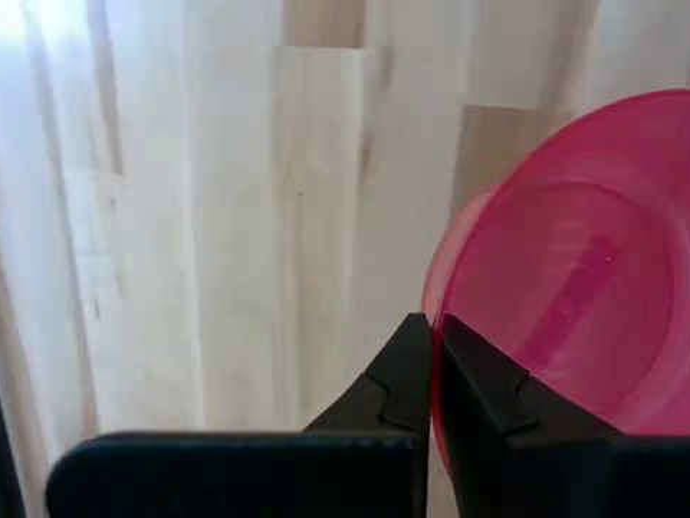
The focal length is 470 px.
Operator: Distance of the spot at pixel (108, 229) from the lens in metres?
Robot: 0.279
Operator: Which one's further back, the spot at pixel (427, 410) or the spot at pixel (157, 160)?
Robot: spot at pixel (157, 160)
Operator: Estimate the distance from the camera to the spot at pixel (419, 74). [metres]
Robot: 0.188
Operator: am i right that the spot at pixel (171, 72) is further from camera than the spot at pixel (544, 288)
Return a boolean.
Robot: True
